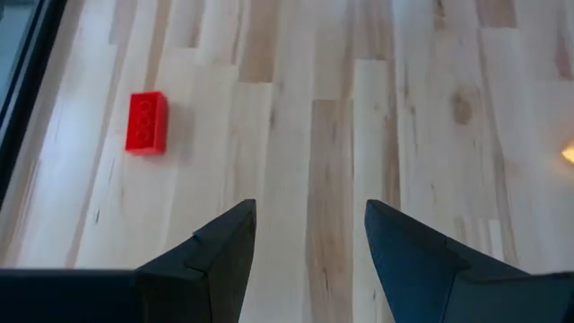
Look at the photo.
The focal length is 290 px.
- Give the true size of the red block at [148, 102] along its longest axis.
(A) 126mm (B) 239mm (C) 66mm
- C
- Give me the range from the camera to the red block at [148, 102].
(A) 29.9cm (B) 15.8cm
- A
